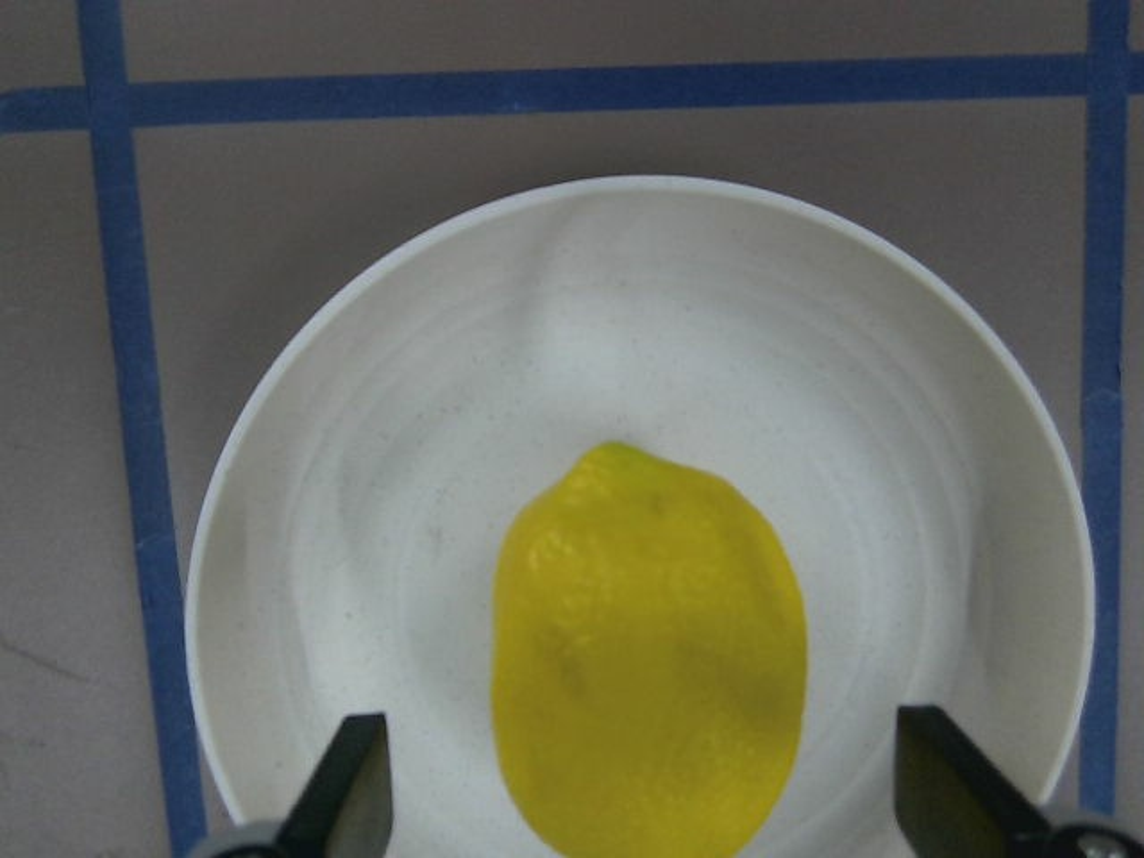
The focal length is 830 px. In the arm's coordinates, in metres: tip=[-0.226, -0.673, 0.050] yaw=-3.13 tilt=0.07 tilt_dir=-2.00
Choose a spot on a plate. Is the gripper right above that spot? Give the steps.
Plate: pixel (717, 326)
Where the gripper would land: (636, 728)
Error right in the picture ≈ 0.025 m
Error up in the picture ≈ 0.079 m
Picture right, in the arm's axes = (cos(yaw), sin(yaw)) = (cos(-3.13), sin(-3.13)) = (-1.000, -0.012)
Picture up, in the arm's axes = (-sin(yaw), cos(yaw)) = (0.012, -1.000)
Move = error right × picture right + error up × picture up = 0.025 × (-1.000, -0.012) + 0.079 × (0.012, -1.000) = (-0.024, -0.079) m
Goal = tip + move = (-0.226, -0.673) + (-0.024, -0.079) = (-0.250, -0.752) m
Length of the move = √((-0.024)² + (-0.079)²) = 0.083 m
Lined up (within 0.02 m)? 0.083 ≥ 0.02, so no
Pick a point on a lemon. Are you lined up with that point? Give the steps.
Lemon: pixel (649, 624)
Where the gripper would land: (636, 728)
Error right in the picture ≈ 0.001 m
Error up in the picture ≈ 0.024 m
Picture right, in the arm's axes = (cos(yaw), sin(yaw)) = (cos(-3.13), sin(-3.13)) = (-1.000, -0.012)
Picture up, in the arm's axes = (-sin(yaw), cos(yaw)) = (0.012, -1.000)
Move = error right × picture right + error up × picture up = 0.001 × (-1.000, -0.012) + 0.024 × (0.012, -1.000) = (-0.001, -0.024) m
Goal = tip + move = (-0.226, -0.673) + (-0.001, -0.024) = (-0.227, -0.697) m
Length of the move = √((-0.001)² + (-0.024)²) = 0.024 m
Lined up (within 0.02 m)? 0.024 ≥ 0.02, so no
